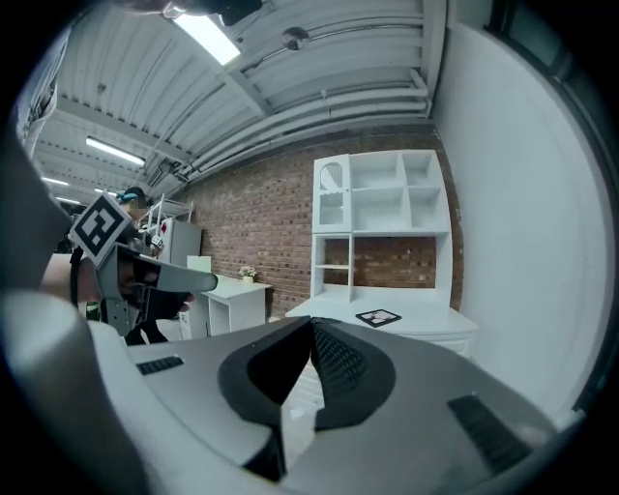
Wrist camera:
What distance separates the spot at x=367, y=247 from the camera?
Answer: 1.27 meters
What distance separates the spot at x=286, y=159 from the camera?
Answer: 1.71 meters
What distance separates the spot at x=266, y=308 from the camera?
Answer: 1.59 meters
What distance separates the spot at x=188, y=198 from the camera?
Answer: 2.58 meters
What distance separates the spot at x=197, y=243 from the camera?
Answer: 2.07 meters
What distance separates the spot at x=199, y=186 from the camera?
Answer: 2.44 meters
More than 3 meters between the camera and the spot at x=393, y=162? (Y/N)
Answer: N
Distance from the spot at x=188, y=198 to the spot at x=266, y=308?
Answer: 2.96 meters
